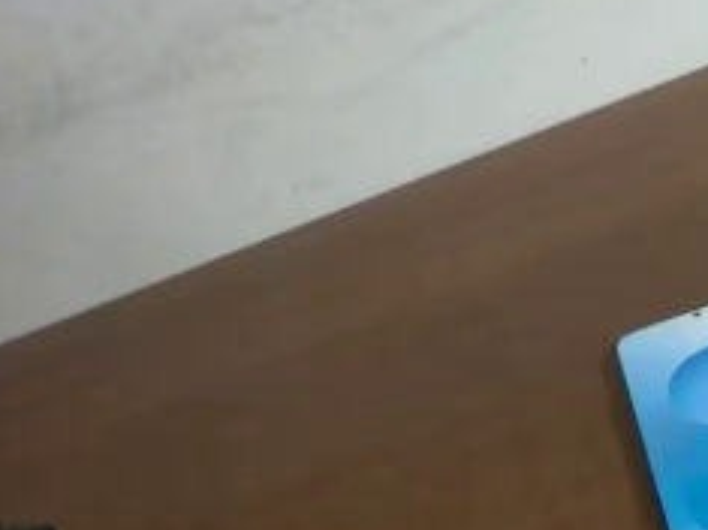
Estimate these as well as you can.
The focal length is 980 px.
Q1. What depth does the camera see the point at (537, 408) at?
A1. From the viewpoint of this photo, the point at (537, 408) is 39.5 centimetres away.

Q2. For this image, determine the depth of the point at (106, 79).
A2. The distance between the lens and the point at (106, 79) is 60.3 centimetres.

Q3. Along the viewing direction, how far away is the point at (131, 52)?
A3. The point at (131, 52) is at a depth of 59.7 centimetres.

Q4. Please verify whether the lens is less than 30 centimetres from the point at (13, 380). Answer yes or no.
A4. no

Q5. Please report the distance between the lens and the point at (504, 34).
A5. The point at (504, 34) is at a depth of 59.3 centimetres.

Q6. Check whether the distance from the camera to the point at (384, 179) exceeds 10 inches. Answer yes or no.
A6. yes

